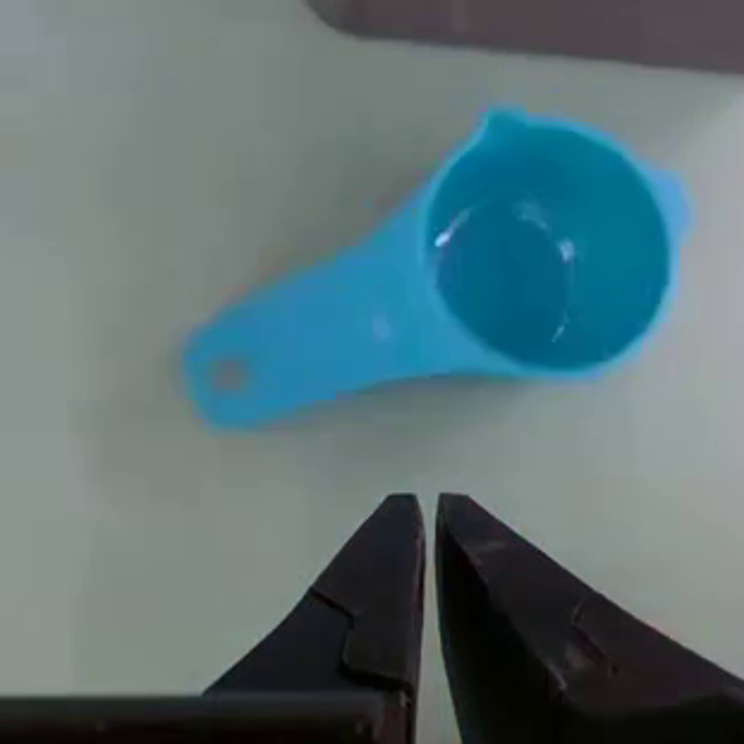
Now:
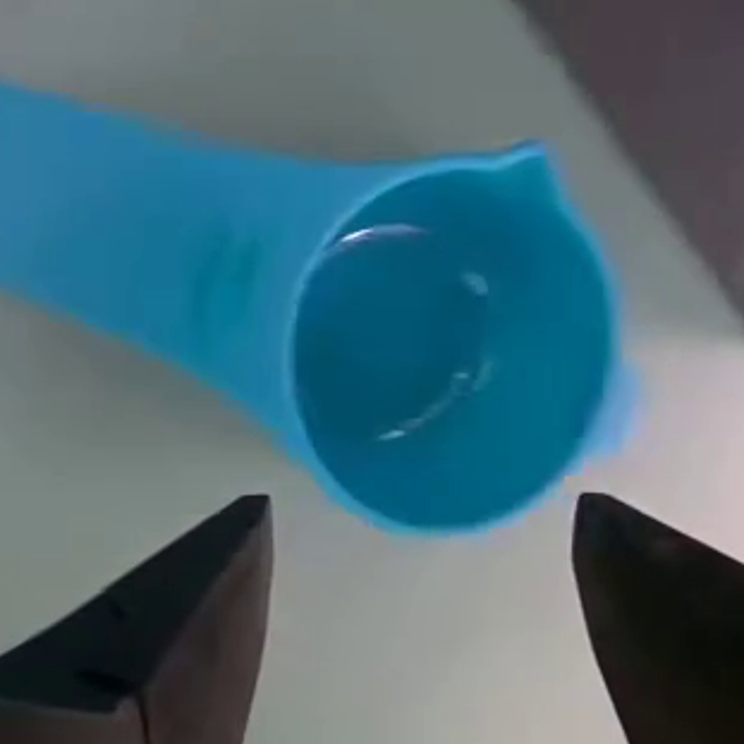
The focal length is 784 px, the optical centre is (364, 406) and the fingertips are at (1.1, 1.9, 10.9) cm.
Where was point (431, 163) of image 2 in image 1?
[444, 167]
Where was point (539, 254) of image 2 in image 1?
[551, 160]
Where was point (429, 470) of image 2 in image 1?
[593, 321]
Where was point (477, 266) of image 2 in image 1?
[522, 197]
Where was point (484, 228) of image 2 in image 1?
[508, 172]
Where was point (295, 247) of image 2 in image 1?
[410, 274]
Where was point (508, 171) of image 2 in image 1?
[487, 134]
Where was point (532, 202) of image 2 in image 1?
[518, 136]
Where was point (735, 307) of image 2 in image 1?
[721, 71]
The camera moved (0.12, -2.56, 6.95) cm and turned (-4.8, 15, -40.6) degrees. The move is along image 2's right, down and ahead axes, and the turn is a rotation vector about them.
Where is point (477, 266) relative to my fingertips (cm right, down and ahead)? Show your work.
Match in image 1: (522, 197)
Lens distortion: small
Corrected for the turn = (522, 197) rotated by (4.8, -15, 40.6) degrees = (450, 223)
Parallax in y = 223 - 266 = -43 px
Pixels from centre = 223 - 406 = -183 px
Depth = (focal length * move down - pixels from centre * move ahead) / parallax = (784 * (-2.56) - (-183) * 6.95) / (-43) = (-2007.04 - (-1271.85)) / (-43) = -735.19 / (-43) = 17.1 cm
Right of the camera = (x - centre x) * depth / focal length = (477 - 364) * 17.1 / 784 = 2.5 cm
Down from the camera = (y - centre y) * depth / focal length = (266 - 406) * 17.1 / 784 = -3.1 cm
From the fingertips = (right, down, depth) - fingertips = (2.5, -3.1, 17.1) - (1.1, 1.9, 10.9) = (1.4, -5.0, 6.2) cm
Between the fingers? no
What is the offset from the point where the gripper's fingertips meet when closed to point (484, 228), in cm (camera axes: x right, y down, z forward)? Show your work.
Match in image 1: (508, 172)
Lens distortion: small
Corrected for the turn = (508, 172) rotated by (4.8, -15, 40.6) degrees = (456, 194)
Parallax in y = 194 - 228 = -34 px
Pixels from centre = 194 - 406 = -212 px
Depth = (focal length * move down - pixels from centre * move ahead) / parallax = (784 * (-2.56) - (-212) * 6.95) / (-34) = (-2007.04 - (-1473.4)) / (-34) = -533.64 / (-34) = 15.7 cm
Right of the camera = (x - centre x) * depth / focal length = (484 - 364) * 15.7 / 784 = 2.4 cm
Down from the camera = (y - centre y) * depth / focal length = (228 - 406) * 15.7 / 784 = -3.6 cm
From the fingertips = (right, down, depth) - fingertips = (2.4, -3.6, 15.7) - (1.1, 1.9, 10.9) = (1.3, -5.5, 4.8) cm
Between the fingers? no
